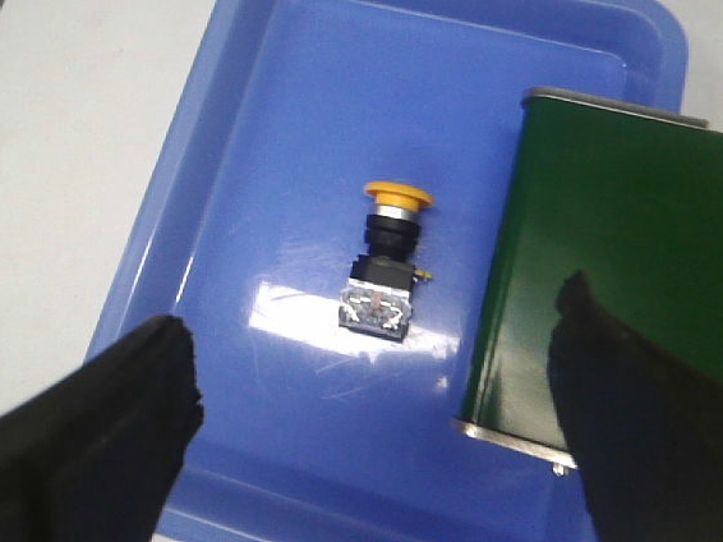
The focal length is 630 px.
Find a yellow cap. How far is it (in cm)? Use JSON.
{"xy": [388, 193], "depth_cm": 32.0}
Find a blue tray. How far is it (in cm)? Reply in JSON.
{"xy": [358, 61], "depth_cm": 37.6}
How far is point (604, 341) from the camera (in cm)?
10.0
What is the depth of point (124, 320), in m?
0.316
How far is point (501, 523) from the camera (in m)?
0.306
